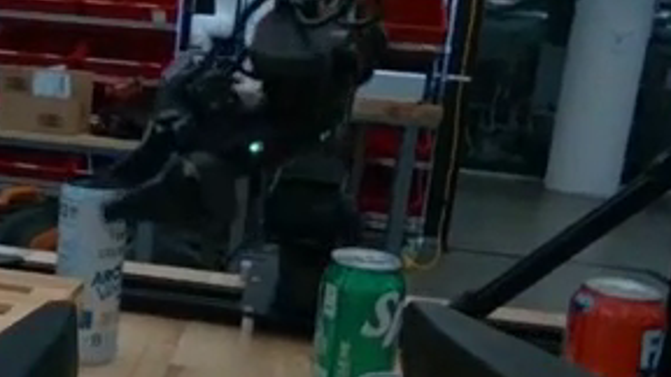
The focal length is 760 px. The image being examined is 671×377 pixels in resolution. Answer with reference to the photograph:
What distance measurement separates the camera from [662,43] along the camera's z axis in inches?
232.65

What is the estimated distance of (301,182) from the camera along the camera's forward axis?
0.751 meters

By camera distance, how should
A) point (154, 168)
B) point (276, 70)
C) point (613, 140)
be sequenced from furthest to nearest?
point (613, 140) → point (154, 168) → point (276, 70)

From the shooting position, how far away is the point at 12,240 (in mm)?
2276

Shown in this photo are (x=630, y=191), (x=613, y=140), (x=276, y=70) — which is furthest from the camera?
(x=613, y=140)

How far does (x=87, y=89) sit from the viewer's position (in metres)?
2.920

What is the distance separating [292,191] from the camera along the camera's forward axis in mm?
750

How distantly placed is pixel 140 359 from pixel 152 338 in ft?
0.182

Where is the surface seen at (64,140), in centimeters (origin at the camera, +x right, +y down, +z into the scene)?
(-106.9, -19.2, 285.3)

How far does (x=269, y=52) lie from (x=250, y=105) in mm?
52

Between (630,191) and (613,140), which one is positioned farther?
(613,140)

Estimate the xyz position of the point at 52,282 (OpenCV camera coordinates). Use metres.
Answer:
(-0.119, 0.040, 0.303)

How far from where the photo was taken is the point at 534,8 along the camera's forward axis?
18.753ft

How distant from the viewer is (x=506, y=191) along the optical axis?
576.3cm

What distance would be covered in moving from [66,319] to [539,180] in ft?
19.522

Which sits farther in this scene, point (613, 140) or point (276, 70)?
point (613, 140)

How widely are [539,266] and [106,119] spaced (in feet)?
8.518

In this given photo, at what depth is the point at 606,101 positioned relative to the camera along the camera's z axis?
5.757 meters

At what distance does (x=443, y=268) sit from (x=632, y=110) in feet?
8.142

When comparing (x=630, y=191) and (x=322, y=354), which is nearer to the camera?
(x=322, y=354)

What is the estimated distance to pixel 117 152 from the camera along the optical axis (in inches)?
116.57

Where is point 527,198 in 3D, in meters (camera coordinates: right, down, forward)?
(1.312, 0.080, 5.683)

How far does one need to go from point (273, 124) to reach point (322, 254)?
7.86 inches
